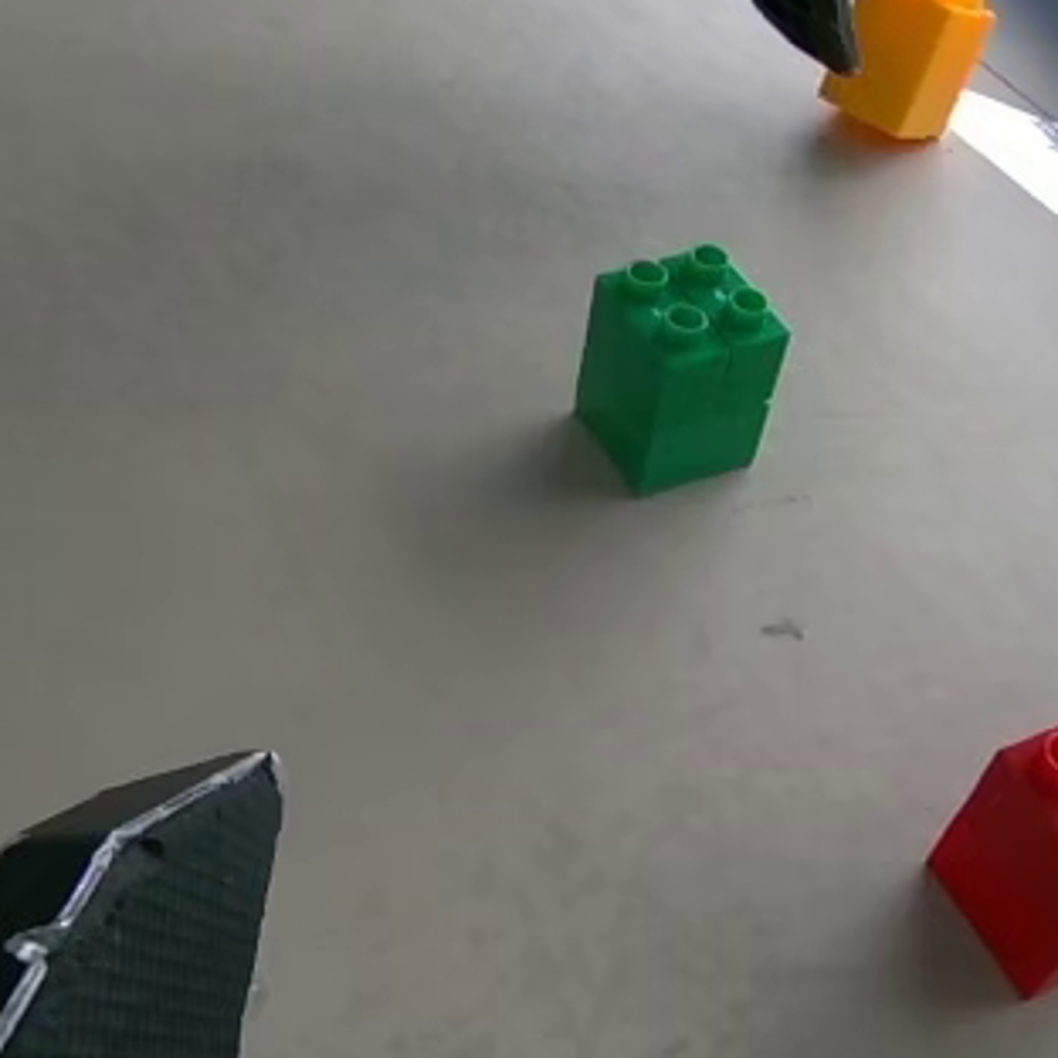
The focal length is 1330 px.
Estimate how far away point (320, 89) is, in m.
0.355
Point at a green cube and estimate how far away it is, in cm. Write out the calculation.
Location: (679, 361)
Edge pixels: (653, 261), (710, 474)
Size in the image = √((710 - 653)² + (474 - 261)²) = 220 px
Physical size ≈ 4.6 cm
Depth = focal length × physical size / size in the image = 1330 × 4.6 / 220 = 27.8 cm
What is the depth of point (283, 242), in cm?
31.3
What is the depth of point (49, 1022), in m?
0.066
